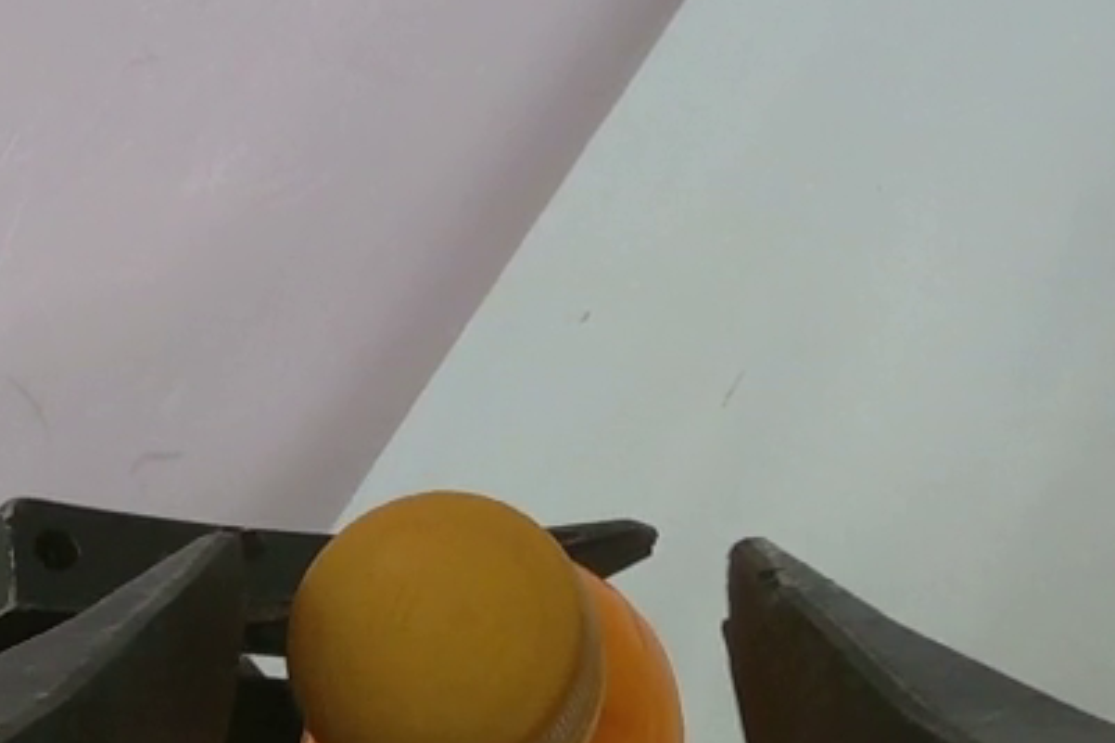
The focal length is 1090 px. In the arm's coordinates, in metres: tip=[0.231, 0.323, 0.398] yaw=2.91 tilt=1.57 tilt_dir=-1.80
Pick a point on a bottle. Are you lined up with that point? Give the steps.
Bottle: at (487, 691)
Where the gripper would land if lowered straight down: (604, 649)
Error right in the image ≈ 0.003 m
Error up in the image ≈ -0.021 m
Image right, in the arm's axes = (cos(yaw), sin(yaw)) = (cos(2.91), sin(2.91)) = (-0.973, 0.230)
Image up, in the arm's axes = (-sin(yaw), cos(yaw)) = (-0.230, -0.973)
Move = error right * image right + error up * image up = 0.003 * (-0.973, 0.230) + (-0.021) * (-0.230, -0.973) = (0.002, 0.021) m
New position = tip + move = (0.231, 0.323) + (0.002, 0.021) = (0.233, 0.344) m
Length of the move = sqrt(0.002^2 + 0.021^2) = 0.021 m
Lined up (within 0.02 m)? 0.021 >= 0.02, so no
